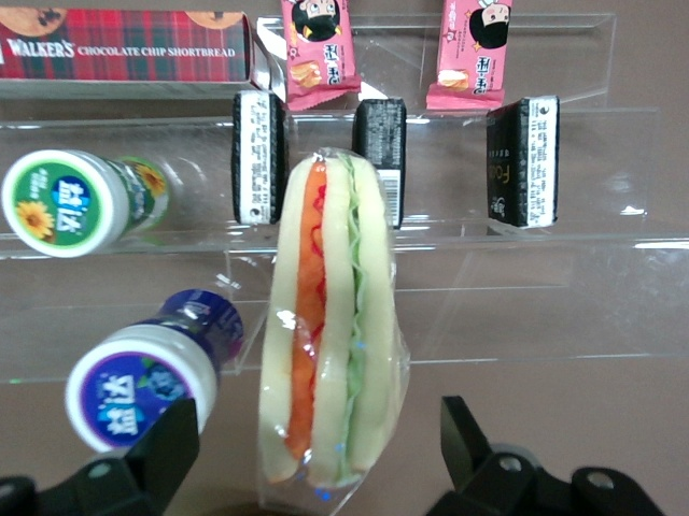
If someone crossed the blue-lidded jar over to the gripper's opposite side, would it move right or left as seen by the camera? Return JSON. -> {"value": "right"}
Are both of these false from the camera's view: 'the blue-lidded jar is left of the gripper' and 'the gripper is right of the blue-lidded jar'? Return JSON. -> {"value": "no"}
